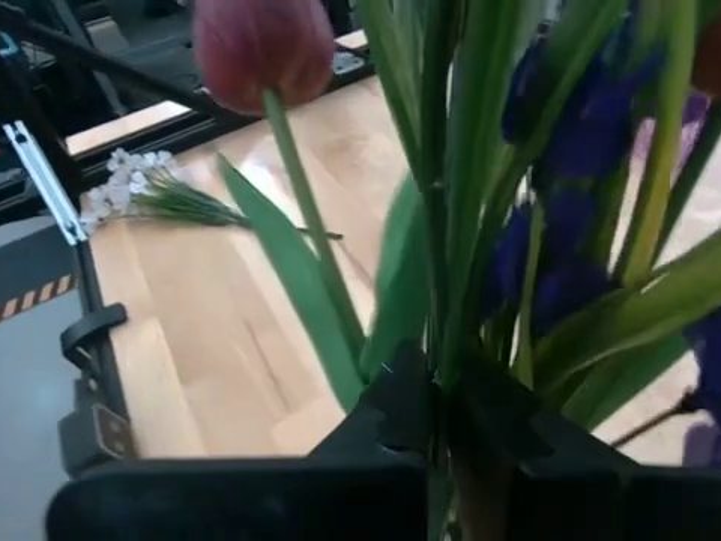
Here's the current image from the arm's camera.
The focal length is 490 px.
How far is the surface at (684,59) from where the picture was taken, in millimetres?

79 millimetres

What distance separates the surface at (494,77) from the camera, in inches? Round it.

3 inches

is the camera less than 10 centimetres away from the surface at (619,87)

yes

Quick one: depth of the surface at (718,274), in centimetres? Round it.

8 centimetres

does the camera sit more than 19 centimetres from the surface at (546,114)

no

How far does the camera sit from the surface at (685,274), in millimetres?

87 millimetres

